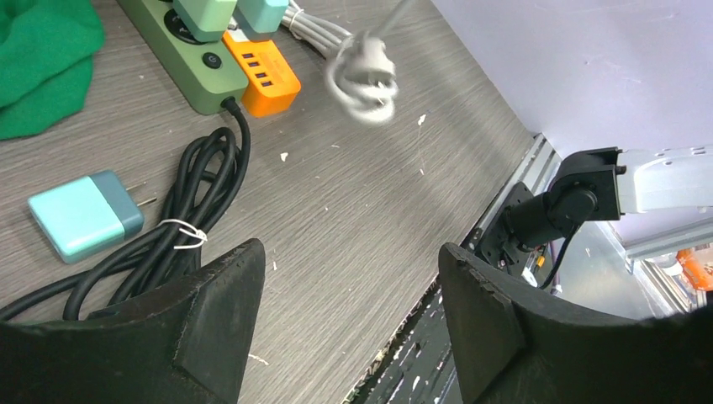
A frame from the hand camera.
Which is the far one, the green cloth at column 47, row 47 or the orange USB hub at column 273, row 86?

the orange USB hub

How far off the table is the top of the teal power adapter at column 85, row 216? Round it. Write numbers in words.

one inch

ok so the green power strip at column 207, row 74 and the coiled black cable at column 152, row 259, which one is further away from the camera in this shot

the green power strip

